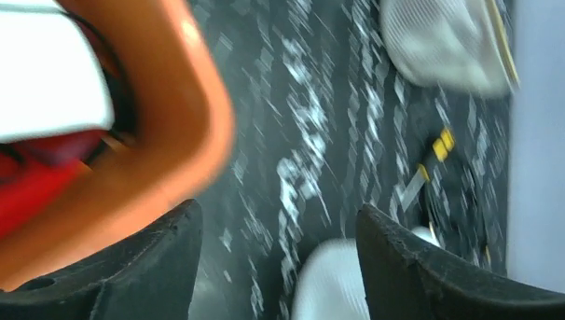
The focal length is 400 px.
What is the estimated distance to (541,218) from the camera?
755 mm

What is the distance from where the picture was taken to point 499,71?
19.46 inches

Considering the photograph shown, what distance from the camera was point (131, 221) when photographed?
229 mm

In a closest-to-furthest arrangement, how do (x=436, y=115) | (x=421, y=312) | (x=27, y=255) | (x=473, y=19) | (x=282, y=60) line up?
(x=421, y=312) → (x=27, y=255) → (x=282, y=60) → (x=473, y=19) → (x=436, y=115)

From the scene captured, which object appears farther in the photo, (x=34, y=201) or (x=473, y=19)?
(x=473, y=19)

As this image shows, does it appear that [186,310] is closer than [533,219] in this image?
Yes

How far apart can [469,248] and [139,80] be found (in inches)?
22.90

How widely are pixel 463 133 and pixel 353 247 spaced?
13.08 inches

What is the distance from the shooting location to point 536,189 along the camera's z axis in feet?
2.517

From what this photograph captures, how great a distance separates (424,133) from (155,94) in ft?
1.389

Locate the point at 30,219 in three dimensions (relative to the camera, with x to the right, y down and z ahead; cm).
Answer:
(-16.0, 3.8, 25.3)

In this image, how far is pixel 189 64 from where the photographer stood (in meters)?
0.256

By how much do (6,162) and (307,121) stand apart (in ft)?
0.969

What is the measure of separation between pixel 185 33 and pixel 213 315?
0.257 meters

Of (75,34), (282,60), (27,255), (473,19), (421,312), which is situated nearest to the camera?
(421,312)

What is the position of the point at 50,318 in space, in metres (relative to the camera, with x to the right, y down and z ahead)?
(-0.031, 0.021, 0.054)

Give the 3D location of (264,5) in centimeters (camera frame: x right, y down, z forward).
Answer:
(-1.9, -16.2, 42.1)

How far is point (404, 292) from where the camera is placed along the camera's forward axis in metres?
0.091

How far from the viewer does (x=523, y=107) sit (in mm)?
800

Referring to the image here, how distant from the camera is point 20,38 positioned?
0.224m

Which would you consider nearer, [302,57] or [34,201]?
[34,201]

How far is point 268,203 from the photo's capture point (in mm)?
418
